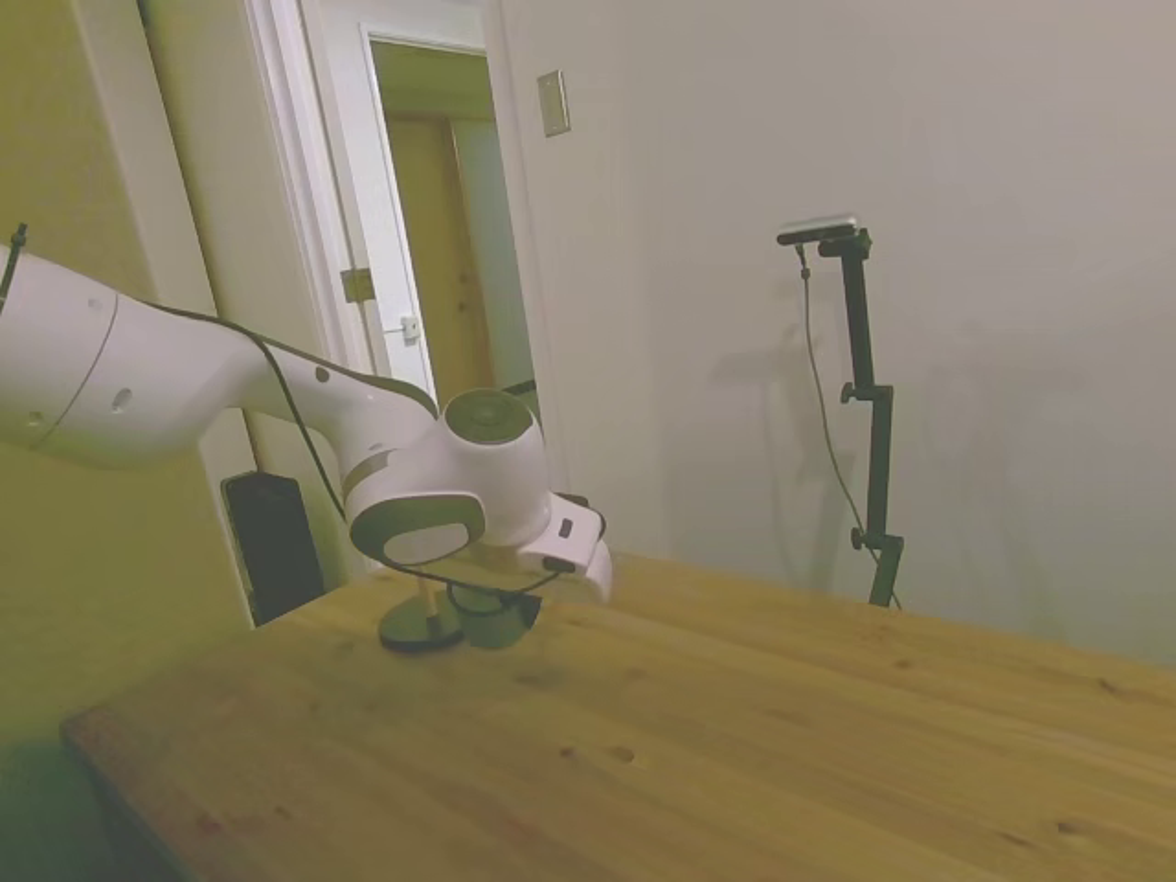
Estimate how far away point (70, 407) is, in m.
0.420
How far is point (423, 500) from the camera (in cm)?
57.9
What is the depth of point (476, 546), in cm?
66.9
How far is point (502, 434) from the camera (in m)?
0.576
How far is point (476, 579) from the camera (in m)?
0.758
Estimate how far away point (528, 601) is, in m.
0.783
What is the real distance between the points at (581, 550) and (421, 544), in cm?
15.6
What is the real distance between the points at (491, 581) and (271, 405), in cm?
28.6
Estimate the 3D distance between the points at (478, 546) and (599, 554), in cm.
12.1
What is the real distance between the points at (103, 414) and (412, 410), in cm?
26.1
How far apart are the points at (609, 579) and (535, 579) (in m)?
0.075
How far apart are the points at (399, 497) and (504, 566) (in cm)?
14.5
